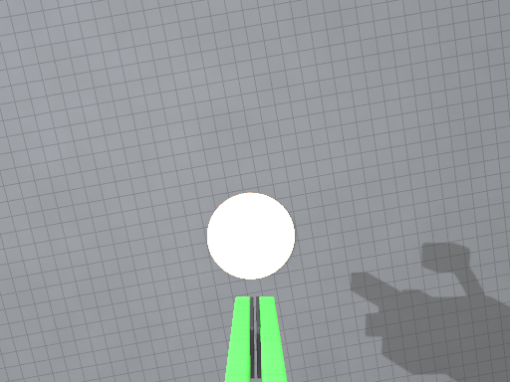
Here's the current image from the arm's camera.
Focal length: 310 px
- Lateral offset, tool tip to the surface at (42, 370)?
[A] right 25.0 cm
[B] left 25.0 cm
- B
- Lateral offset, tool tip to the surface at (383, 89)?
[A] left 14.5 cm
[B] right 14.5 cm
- B
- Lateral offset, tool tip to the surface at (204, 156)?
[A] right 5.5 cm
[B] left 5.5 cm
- B
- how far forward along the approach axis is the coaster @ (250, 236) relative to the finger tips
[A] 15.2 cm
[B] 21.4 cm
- B
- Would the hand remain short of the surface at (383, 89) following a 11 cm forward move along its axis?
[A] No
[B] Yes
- B
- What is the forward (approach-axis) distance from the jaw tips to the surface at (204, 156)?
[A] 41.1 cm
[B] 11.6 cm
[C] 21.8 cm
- C
